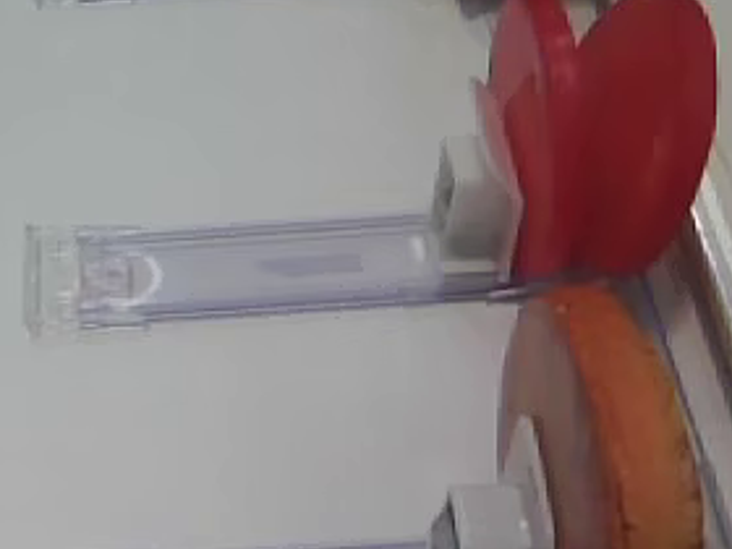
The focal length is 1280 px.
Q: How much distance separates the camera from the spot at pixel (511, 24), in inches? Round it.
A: That's 14 inches.
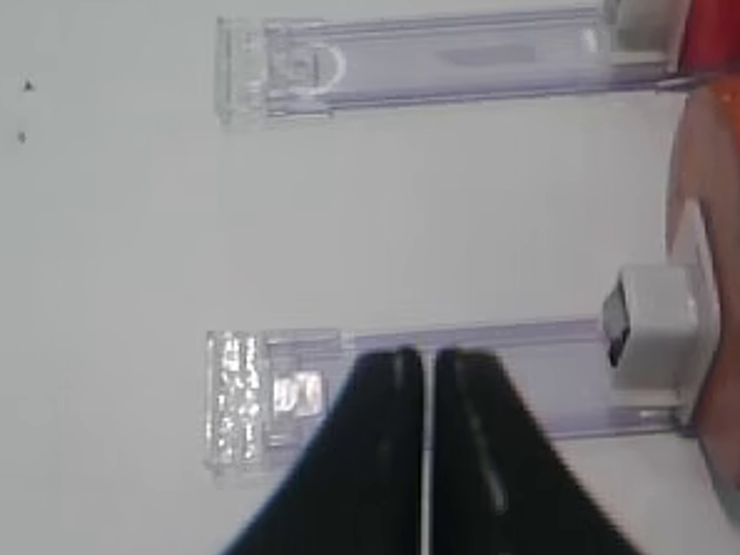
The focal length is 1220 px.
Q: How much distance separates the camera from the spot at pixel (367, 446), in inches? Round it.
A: That's 4 inches.
